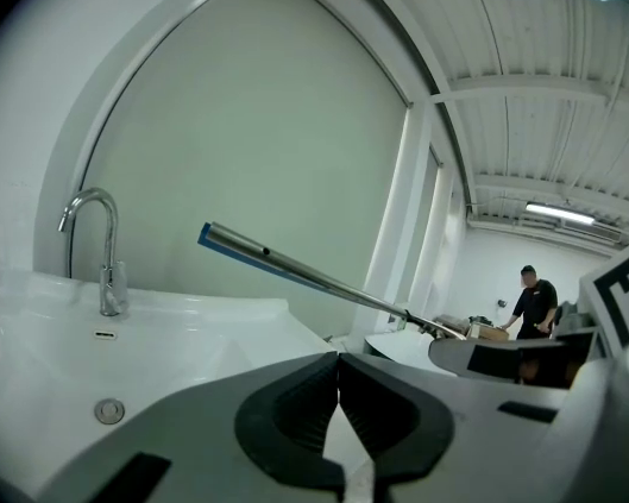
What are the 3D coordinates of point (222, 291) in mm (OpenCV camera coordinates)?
(-383, 163, 707)

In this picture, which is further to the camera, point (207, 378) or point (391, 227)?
point (391, 227)

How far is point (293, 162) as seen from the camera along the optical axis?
79.9 centimetres

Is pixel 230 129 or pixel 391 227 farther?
pixel 391 227

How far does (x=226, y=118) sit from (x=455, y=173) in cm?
286.0

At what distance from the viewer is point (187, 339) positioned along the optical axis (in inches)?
13.91

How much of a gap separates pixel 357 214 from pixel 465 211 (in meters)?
3.39

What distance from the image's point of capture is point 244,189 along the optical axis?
2.282 feet

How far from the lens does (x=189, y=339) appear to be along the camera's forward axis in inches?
14.03

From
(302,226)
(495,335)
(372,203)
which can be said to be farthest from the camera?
(495,335)

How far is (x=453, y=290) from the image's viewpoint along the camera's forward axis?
3.31 m

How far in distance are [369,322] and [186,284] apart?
1.18m

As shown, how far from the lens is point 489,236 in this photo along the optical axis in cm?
295.2

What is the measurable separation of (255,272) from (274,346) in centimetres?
41.7

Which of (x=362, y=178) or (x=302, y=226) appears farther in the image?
(x=362, y=178)

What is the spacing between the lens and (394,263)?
1.21 m

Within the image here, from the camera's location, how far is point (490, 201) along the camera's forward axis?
256.5cm

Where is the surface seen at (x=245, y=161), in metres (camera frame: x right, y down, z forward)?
(-0.279, -0.361, 0.673)

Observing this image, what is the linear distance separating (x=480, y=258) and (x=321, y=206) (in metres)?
4.18

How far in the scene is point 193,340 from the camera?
359mm

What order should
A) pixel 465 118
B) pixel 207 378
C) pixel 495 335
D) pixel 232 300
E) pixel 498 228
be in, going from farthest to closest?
pixel 498 228, pixel 495 335, pixel 465 118, pixel 232 300, pixel 207 378

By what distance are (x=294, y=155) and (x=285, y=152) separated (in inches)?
1.74

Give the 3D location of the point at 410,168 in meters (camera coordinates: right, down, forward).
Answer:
(0.743, -0.675, 1.241)
